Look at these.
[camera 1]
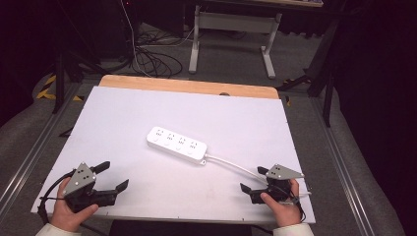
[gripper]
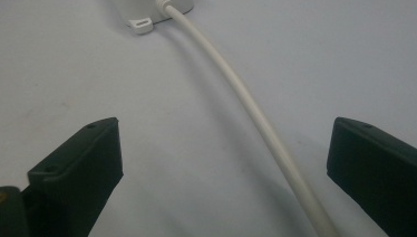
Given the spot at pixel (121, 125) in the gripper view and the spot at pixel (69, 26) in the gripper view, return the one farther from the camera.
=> The spot at pixel (69, 26) in the gripper view.
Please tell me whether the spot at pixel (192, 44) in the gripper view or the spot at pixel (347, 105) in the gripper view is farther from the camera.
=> The spot at pixel (192, 44) in the gripper view.
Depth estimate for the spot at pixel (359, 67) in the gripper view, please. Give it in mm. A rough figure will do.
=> 169 mm.
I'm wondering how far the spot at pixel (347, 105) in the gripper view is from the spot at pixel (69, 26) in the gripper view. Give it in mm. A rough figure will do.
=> 242 mm.
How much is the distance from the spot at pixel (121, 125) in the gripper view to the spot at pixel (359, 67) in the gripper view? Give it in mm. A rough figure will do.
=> 163 mm.
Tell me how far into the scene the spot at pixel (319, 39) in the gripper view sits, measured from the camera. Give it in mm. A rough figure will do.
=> 190 mm.
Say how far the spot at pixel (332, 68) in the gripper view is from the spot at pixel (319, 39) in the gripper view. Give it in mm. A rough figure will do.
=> 34 mm.
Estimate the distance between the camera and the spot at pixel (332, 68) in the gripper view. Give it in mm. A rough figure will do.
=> 169 mm.
